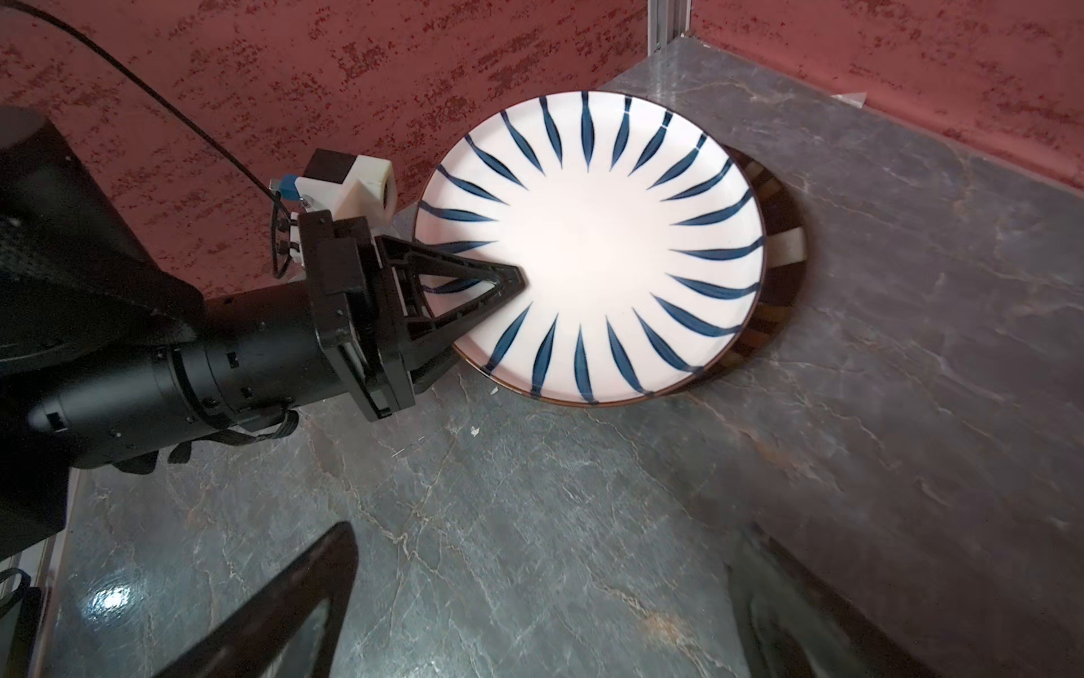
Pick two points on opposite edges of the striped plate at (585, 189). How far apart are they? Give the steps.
Actual size ≈ 20.1 cm
Edges: (539, 98), (652, 395)
Apparent size = √((652 − 539)² + (395 − 98)²) = 318 px
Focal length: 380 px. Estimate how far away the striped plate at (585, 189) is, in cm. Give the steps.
Distance from the camera = focal length × actual size ÷ apparent size = 380 × 20.1 ÷ 318 = 24.0 cm
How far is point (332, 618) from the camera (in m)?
0.086
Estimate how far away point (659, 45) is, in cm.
47.0
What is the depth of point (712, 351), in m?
0.198
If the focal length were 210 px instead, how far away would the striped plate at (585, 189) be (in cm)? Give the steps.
Distance from the camera = focal length × actual size ÷ apparent size = 210 × 20.1 ÷ 318 = 13.3 cm
